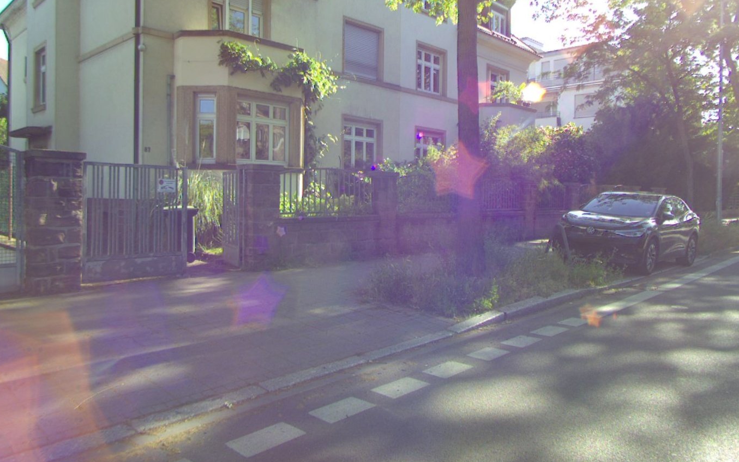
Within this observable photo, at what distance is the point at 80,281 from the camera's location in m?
7.18

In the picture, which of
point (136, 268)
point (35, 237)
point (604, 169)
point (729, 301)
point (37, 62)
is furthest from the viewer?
point (604, 169)

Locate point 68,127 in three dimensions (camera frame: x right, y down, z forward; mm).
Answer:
(-8936, -2954, 15216)

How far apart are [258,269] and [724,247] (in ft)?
44.3

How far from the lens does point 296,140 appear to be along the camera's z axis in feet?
48.2

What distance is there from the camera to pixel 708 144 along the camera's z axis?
28542 mm

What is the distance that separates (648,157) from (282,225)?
22966mm

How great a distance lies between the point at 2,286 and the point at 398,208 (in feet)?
30.7

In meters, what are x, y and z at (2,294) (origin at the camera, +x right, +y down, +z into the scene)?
(-4.66, 0.78, 6.53)

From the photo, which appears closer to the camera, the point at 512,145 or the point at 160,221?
the point at 160,221

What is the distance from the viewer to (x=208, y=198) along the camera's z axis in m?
12.1

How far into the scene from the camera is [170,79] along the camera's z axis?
13056 millimetres

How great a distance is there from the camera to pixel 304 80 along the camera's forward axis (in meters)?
14.4

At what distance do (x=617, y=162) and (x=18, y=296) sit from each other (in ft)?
89.1

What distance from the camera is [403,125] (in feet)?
66.1

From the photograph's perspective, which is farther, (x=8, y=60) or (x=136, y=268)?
(x=8, y=60)

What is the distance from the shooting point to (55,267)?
22.2 ft

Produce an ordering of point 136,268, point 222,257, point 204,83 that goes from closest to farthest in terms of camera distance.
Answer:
1. point 136,268
2. point 222,257
3. point 204,83

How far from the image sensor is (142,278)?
26.1ft

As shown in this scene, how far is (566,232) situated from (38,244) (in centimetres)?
853

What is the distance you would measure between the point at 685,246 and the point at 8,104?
929 inches

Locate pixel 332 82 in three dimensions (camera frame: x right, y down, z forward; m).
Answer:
(-1.22, -4.64, 17.31)
